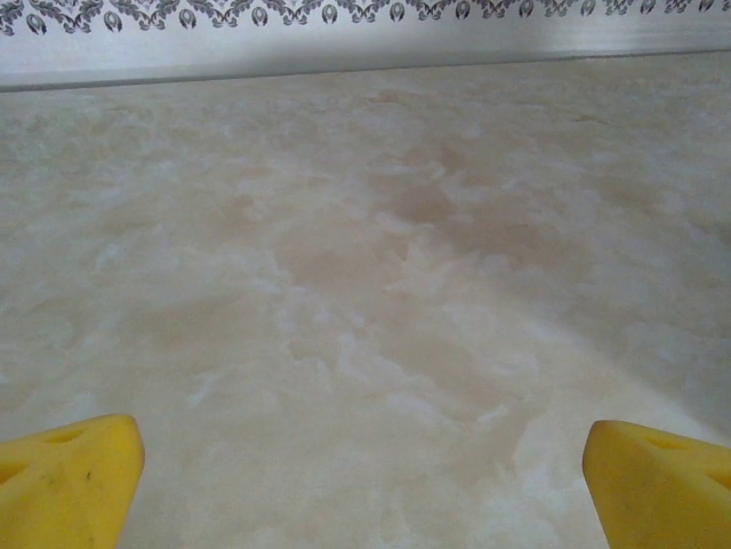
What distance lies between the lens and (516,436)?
172mm

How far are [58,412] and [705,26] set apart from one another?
24.00 inches

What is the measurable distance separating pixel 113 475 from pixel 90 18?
16.16 inches

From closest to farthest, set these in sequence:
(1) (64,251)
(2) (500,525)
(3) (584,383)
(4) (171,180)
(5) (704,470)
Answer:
(5) (704,470)
(2) (500,525)
(3) (584,383)
(1) (64,251)
(4) (171,180)

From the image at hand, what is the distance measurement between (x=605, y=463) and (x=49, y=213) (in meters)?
0.301

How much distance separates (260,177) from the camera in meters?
0.290

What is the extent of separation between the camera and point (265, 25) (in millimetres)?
386

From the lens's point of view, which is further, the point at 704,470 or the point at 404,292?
the point at 404,292

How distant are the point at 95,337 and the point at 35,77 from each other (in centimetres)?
31.8

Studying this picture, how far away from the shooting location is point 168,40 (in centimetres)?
38.2

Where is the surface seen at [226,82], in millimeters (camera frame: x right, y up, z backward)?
(-113, 168, -386)

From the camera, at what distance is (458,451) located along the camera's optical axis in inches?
6.62

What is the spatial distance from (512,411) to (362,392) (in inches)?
2.38

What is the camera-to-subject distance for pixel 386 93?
1.229ft

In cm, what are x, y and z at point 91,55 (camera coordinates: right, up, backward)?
(-22.8, 19.1, -38.1)

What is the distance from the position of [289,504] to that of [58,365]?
0.120 meters

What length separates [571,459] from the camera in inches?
6.54

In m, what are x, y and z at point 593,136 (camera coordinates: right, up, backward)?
(0.174, 0.104, -0.329)

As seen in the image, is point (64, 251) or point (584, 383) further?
point (64, 251)

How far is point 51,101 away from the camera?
14.21 inches

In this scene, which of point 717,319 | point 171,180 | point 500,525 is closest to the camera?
point 500,525

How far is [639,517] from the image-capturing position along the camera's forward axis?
0.253ft

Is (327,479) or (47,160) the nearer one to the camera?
(327,479)
